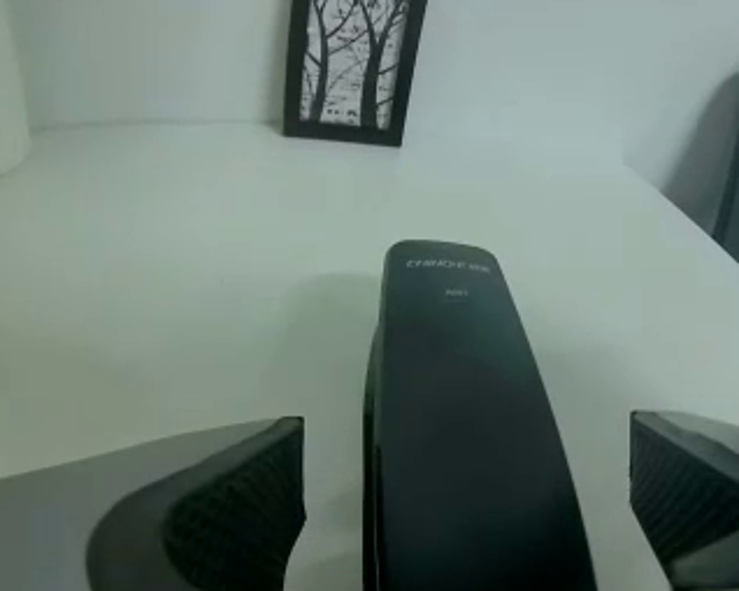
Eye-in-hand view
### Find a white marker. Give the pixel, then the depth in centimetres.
I can't spot any white marker.

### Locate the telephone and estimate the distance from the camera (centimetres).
<451, 354>, 11.3 cm

